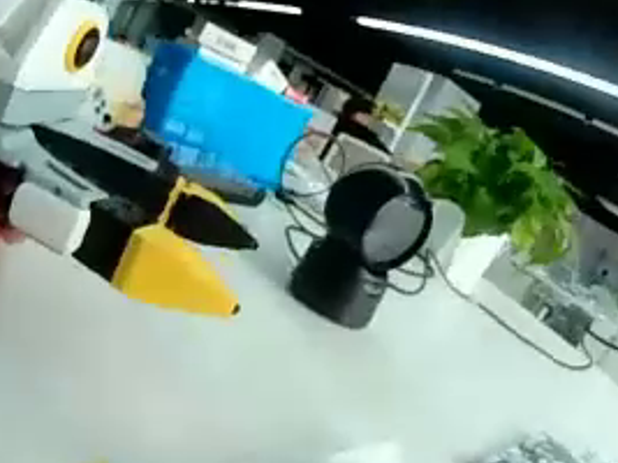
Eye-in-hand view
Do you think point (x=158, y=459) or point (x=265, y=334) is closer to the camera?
Point (x=158, y=459)
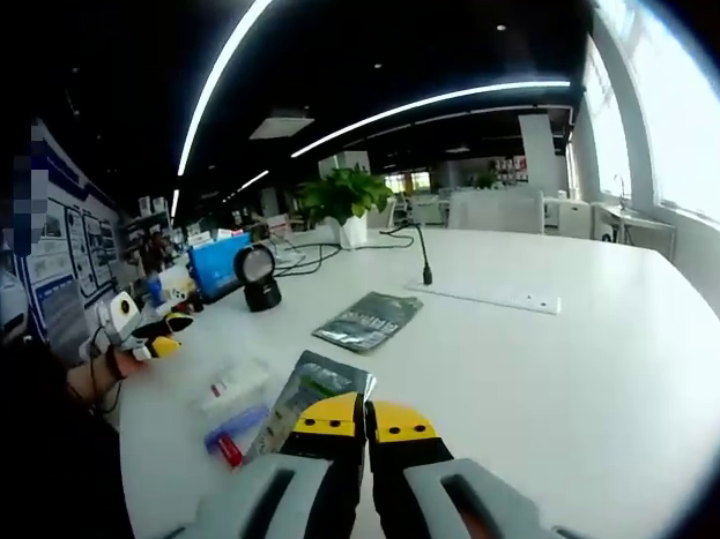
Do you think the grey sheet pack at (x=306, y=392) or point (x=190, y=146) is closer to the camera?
The grey sheet pack at (x=306, y=392)
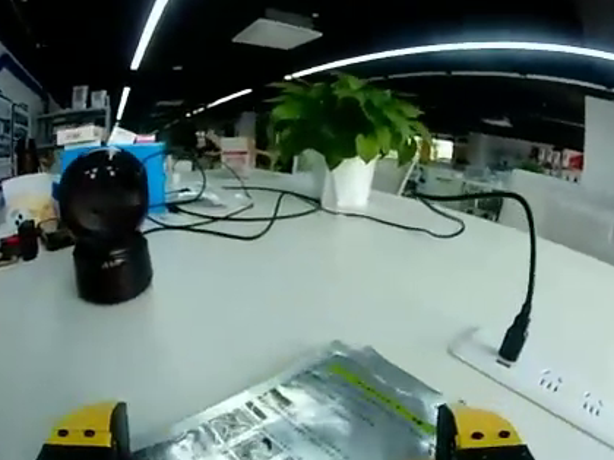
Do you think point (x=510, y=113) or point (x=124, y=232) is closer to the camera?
Point (x=124, y=232)
